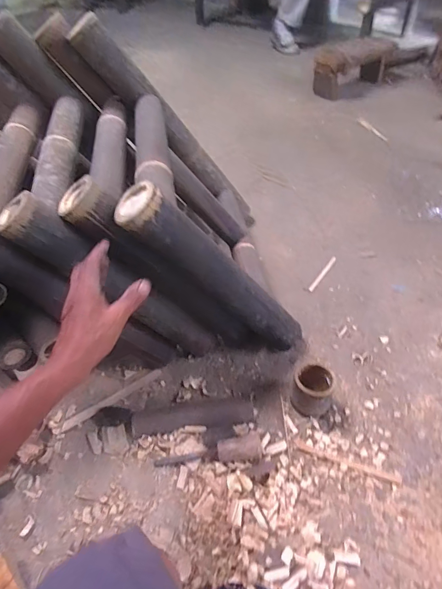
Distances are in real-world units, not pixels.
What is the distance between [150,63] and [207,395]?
2115 millimetres

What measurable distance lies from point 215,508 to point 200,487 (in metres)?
0.05

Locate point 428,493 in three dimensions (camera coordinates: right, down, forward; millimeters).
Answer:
(371, 355, 660)

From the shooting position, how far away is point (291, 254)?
1.11 metres

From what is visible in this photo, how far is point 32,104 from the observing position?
0.91m

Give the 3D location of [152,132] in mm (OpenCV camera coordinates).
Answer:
(-140, -331, 755)

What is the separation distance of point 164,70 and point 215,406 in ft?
6.64

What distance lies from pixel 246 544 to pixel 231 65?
97.31 inches

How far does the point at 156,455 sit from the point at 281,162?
1179 mm

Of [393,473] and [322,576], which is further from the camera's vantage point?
[393,473]

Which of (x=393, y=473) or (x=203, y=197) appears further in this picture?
(x=203, y=197)

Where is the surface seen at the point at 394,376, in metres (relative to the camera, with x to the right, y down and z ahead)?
(0.384, 0.182, 0.818)

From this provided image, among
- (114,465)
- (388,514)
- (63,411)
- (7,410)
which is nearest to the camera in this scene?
(7,410)

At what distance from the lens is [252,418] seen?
29.88 inches

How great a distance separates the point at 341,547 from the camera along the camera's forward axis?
60.4cm

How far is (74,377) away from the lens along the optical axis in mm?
419

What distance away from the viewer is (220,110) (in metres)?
1.75

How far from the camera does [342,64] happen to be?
5.722 ft

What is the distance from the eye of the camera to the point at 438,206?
119.4cm

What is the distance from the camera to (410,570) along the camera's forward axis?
58.4 centimetres

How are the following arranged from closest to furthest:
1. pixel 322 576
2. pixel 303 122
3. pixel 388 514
pixel 322 576, pixel 388 514, pixel 303 122

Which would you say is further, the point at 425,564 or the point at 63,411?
the point at 63,411

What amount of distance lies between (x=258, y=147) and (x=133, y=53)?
1.35m
